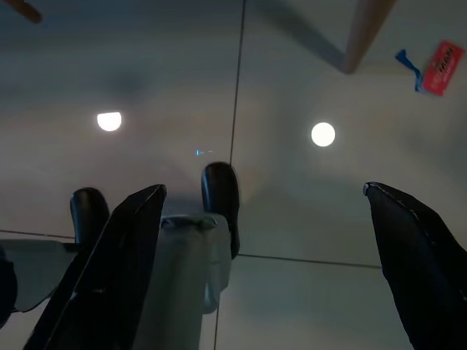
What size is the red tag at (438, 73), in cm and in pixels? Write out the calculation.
Physical size ≈ 9.7 cm
Opposite edges: (429, 92), (453, 44)
Size in the image = √((453 - 429)² + (92 - 44)²) = 54 px
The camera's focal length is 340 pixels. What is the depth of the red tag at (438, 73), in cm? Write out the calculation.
Distance = focal length × physical size / size in the image = 340 × 9.7 / 54 = 61.1 cm
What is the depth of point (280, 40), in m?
0.647
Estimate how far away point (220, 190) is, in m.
0.645
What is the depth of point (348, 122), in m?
0.648
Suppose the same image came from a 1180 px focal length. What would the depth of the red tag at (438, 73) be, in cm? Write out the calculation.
Distance = focal length × physical size / size in the image = 1180 × 9.7 / 54 = 212.0 cm
